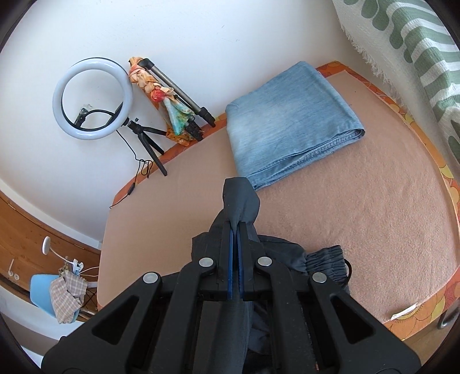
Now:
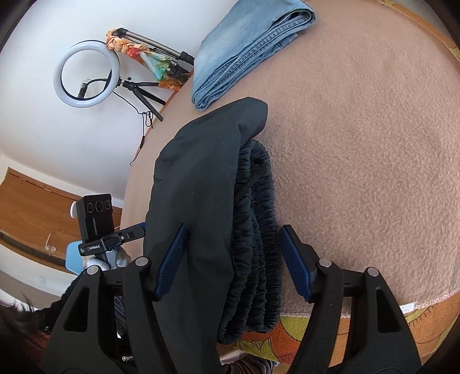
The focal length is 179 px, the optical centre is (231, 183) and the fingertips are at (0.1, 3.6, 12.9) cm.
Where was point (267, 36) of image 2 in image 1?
[329, 144]
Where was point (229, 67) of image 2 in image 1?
[291, 162]
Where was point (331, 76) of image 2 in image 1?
[374, 196]
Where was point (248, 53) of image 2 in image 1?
[310, 155]
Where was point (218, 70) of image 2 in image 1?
[277, 161]
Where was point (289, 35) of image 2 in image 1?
[343, 145]
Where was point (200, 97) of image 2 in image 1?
[254, 181]
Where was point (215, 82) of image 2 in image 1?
[273, 172]
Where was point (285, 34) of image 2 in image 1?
[341, 145]
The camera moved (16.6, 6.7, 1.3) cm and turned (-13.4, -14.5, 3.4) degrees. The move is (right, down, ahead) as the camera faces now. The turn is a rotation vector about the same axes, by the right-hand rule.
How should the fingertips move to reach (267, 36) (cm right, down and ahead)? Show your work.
Same point in image 1: (329, 144)
Lens distortion: too large to triangulate
Estimated depth ≈ 17.5 cm
Right of the camera ≈ 4.9 cm
Down from the camera ≈ -19.8 cm
Offset = (right, down, depth) − fingertips = (4.9, -19.8, 17.5) − (0.1, 3.6, 12.9) = (4.8, -23.4, 4.6) cm
Would closing now pinch that exact spot? no
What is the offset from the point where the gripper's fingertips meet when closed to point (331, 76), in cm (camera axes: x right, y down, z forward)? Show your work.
Same point in image 1: (374, 196)
Lens distortion: too large to triangulate
Estimated depth ≈ 13.0 cm
Right of the camera ≈ 9.7 cm
Down from the camera ≈ -10.4 cm
Offset = (right, down, depth) − fingertips = (9.7, -10.4, 13.0) − (0.1, 3.6, 12.9) = (9.6, -14.0, 0.1) cm
Would closing now pinch that exact spot? no
